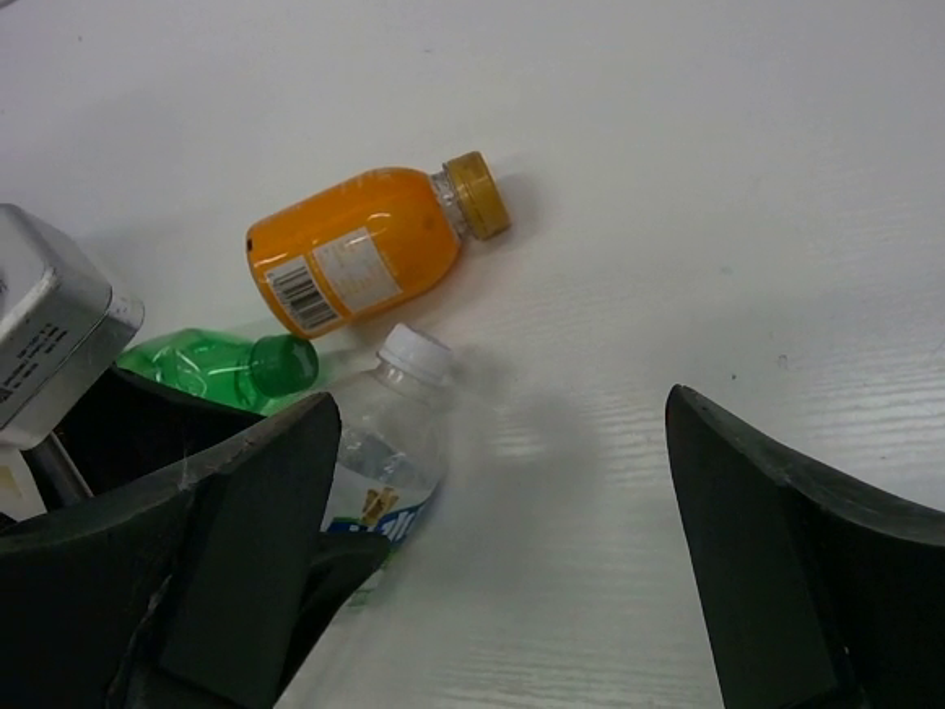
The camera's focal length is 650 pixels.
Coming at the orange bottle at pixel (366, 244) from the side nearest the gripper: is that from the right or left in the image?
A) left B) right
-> B
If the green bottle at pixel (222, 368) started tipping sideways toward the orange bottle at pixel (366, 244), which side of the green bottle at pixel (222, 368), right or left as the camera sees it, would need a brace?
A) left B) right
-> B
